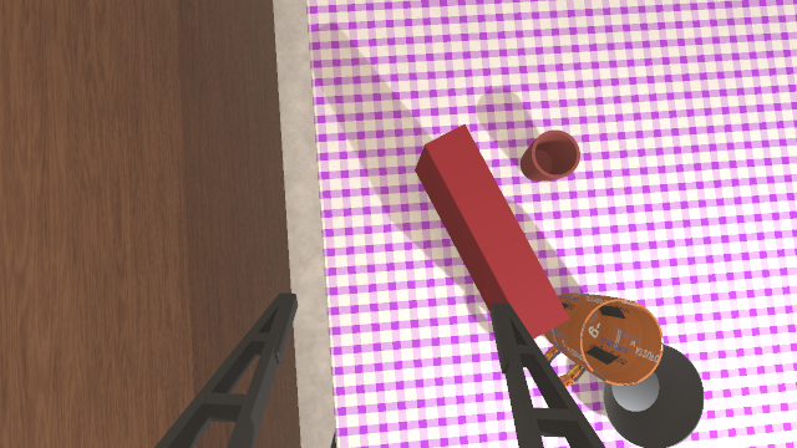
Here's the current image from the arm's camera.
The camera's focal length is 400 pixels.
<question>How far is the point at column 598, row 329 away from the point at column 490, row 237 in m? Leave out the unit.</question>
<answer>0.203</answer>
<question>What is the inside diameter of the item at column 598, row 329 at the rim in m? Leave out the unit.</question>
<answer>0.071</answer>
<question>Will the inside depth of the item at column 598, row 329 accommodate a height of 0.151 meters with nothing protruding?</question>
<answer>no</answer>
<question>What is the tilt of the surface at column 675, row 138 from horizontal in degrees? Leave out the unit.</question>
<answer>0</answer>
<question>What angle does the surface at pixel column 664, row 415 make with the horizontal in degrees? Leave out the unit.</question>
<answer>48</answer>
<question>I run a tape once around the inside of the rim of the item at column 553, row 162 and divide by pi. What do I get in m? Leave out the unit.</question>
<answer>0.043</answer>
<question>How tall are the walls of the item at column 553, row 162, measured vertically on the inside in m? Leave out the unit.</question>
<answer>0.046</answer>
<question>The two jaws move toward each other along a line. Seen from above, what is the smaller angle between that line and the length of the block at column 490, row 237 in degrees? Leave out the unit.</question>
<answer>60</answer>
